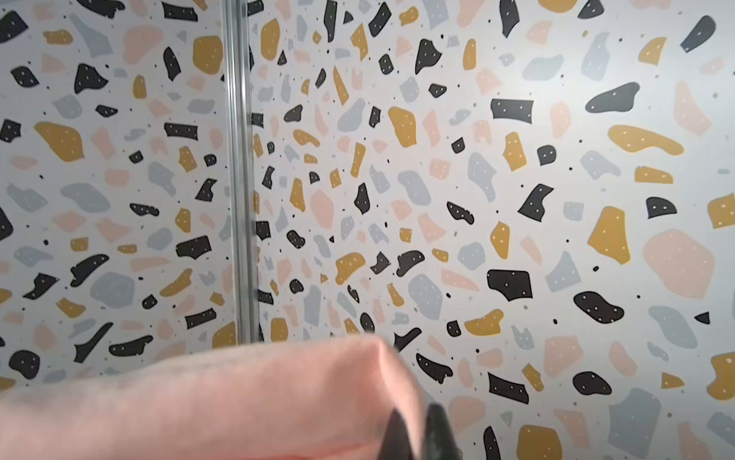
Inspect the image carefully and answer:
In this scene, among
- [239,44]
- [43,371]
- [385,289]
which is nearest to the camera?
[385,289]

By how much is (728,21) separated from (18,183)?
84.3 cm

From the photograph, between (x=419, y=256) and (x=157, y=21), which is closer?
(x=419, y=256)

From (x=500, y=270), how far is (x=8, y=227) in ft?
2.150

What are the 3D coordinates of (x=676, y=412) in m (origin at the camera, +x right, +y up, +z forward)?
(0.297, -0.163, 0.368)

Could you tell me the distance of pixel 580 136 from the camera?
393 mm

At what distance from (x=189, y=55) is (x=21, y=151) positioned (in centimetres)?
26.5

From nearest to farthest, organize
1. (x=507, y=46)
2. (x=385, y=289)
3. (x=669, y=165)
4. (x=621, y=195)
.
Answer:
(x=669, y=165) < (x=621, y=195) < (x=507, y=46) < (x=385, y=289)

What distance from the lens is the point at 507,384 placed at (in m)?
0.493

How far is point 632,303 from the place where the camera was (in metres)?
0.381

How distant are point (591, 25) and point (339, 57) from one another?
36.0cm

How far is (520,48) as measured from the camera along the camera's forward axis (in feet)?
1.383

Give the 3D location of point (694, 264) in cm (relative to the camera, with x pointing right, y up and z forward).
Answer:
(30.0, -3.0, 34.0)

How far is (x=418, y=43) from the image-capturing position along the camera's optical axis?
510 mm

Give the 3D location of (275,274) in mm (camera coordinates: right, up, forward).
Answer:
(-164, -74, 793)

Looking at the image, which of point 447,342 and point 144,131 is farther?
point 144,131

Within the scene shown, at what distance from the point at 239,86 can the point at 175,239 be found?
0.906 feet

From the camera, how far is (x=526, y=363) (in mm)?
472

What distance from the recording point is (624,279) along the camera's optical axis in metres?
0.384

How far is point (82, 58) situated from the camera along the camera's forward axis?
24.88 inches

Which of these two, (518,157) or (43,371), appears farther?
(43,371)

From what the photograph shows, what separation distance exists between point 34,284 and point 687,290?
2.668 ft

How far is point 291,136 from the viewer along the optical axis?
0.706m
